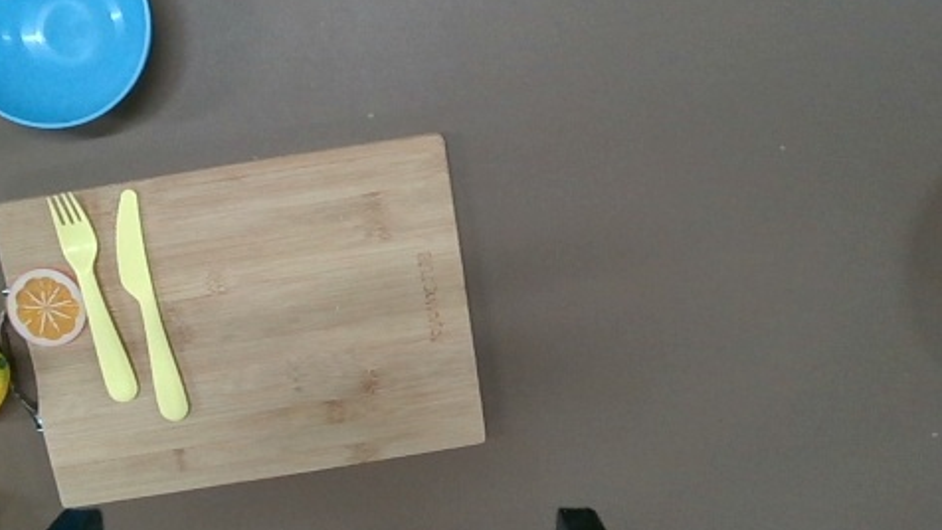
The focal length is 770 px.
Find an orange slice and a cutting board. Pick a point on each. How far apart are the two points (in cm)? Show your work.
Orange slice: pixel (42, 301), depth ~ 55.2 cm
Cutting board: pixel (309, 285), depth ~ 56.0 cm
Gap in the image plane ~ 19.3 cm
Depth gap = 56.0 - 55.2 = 0.8 cm
Distance = sqrt(gap in the image plane**2 + depth gap**2) = sqrt(19.3**2 + 0.8**2) = 19.3 cm
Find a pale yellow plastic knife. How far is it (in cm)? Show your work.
Position in the image: (129, 238)
Opposite edges: (119, 200), (174, 421)
Size in the image = sqrt((174 - 119)**2 + (421 - 200)**2) = 228 px
Physical size ~ 16.8 cm
Depth = focal length * physical size / size in the image = 770 * 16.8 / 228 = 56.7 cm
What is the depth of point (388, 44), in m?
0.548
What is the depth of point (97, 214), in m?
0.546
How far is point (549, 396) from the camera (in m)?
0.594
